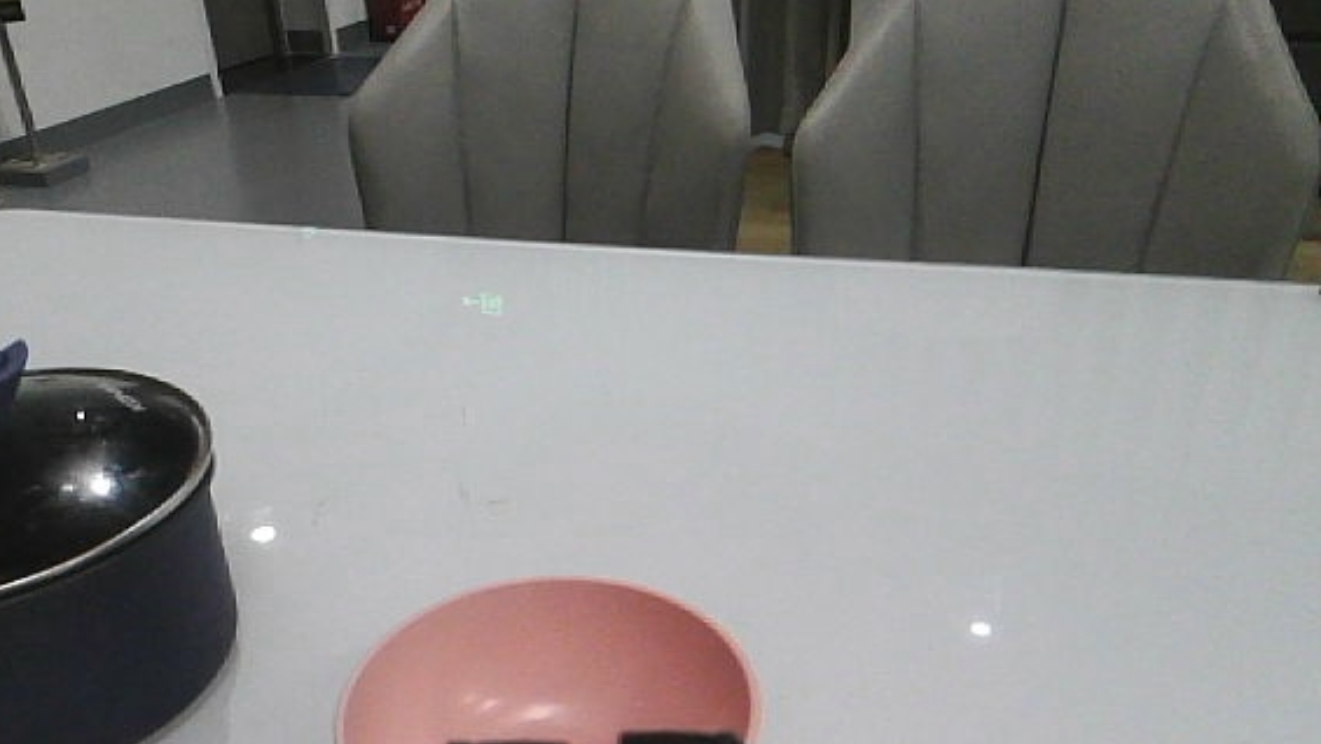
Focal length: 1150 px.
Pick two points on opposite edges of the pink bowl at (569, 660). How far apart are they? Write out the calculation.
True size: about 13.5 cm
Edges: (340, 721), (751, 675)
Apparent size = sqrt((751 - 340)^2 + (721 - 675)^2) = 414 px
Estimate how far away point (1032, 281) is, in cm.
82.4
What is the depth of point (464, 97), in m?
1.36
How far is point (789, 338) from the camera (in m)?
0.76
